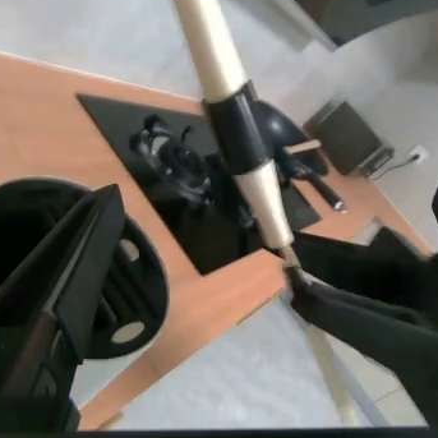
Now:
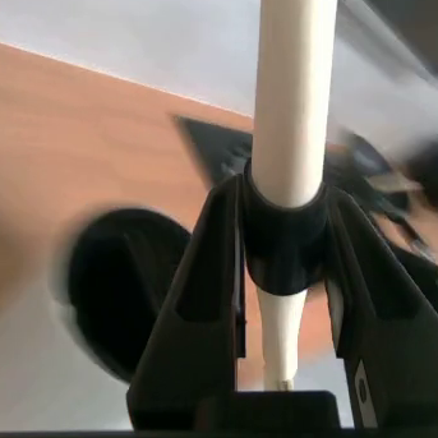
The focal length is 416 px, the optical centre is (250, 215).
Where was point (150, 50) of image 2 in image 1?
[38, 22]
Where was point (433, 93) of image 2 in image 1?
[332, 59]
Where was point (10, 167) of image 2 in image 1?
out of view
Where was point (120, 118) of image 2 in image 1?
[14, 98]
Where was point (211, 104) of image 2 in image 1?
[113, 79]
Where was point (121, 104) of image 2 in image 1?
[13, 82]
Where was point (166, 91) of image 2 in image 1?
[62, 67]
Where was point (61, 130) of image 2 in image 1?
out of view
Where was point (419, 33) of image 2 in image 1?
out of view
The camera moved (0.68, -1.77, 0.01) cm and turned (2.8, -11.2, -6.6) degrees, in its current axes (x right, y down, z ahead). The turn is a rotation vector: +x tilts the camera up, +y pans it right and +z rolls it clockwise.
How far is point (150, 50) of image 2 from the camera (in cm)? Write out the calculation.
In image 1: (38, 22)
Lens distortion: small
Corrected for the turn = (38, 22) rotated by (-2.8, 11.2, 6.6) degrees = (155, 42)
Disparity in y = 42 − 50 = -8 px, too small to triangulate
Estimated depth ≈ 77.8 cm
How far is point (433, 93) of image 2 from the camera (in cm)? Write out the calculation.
In image 1: (332, 59)
Lens distortion: small
Corrected for the turn = (332, 59) rotated by (-2.8, 11.2, 6.6) degrees = (436, 88)
Disparity in y = 88 − 93 = -5 px, too small to triangulate
Estimated depth ≈ 140.5 cm
